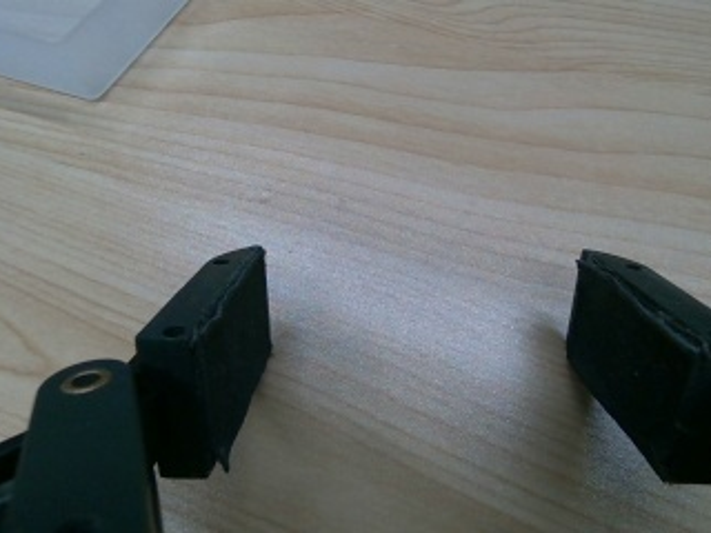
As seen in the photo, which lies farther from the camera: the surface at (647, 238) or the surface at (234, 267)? surface at (647, 238)
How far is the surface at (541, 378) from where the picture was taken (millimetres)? 101
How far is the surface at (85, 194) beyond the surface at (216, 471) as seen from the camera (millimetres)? 33
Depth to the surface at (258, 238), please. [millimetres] 121
